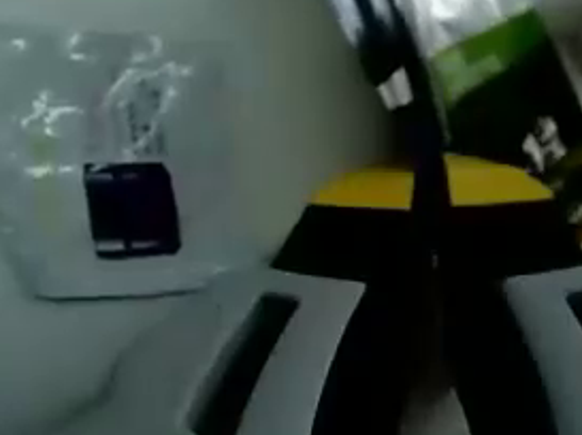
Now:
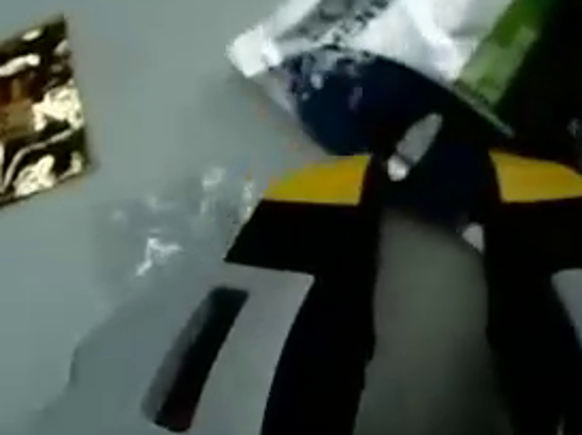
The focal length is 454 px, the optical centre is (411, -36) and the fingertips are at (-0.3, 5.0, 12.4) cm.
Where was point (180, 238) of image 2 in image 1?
[82, 100]
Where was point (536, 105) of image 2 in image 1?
[474, 137]
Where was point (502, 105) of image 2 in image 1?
[453, 112]
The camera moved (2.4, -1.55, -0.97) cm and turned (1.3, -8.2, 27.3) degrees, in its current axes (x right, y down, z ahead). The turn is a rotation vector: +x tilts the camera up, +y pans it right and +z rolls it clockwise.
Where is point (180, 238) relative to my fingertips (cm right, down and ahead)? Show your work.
Match in image 1: (82, 100)
Lens distortion: too large to triangulate
Depth ≈ 10.0 cm
Right of the camera ≈ -6.6 cm
Down from the camera ≈ 7.8 cm
Offset = (right, down, depth) - fingertips = (-6.6, 7.8, 10.0) - (-0.3, 5.0, 12.4) = (-6.3, 2.8, -2.4) cm
Between the fingers? no
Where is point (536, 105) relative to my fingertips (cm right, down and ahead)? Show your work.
Match in image 1: (474, 137)
Lens distortion: small
Without the rotation = (474, 137) rotated by (-1.3, 8.2, -27.3) degrees = (620, 90)
Disparity in x = 620 - 536 = 84 px
Pixels from centre = 620 - 411 = 209 px
Depth = (focal length * move right - pixels from centre * move ahead) / disparity = (454 * 2.4 - 209 * (-0.97)) / 84 = (1089.6 - (-202.73)) / 84 = 1292.33 / 84 = 15.4 cm
Right of the camera ≈ 4.5 cm
Down from the camera ≈ 5.1 cm
Offset = (right, down, depth) - fingertips = (4.5, 5.1, 15.4) - (-0.3, 5.0, 12.4) = (4.8, 0.1, 3.0) cm
Between the fingers? no
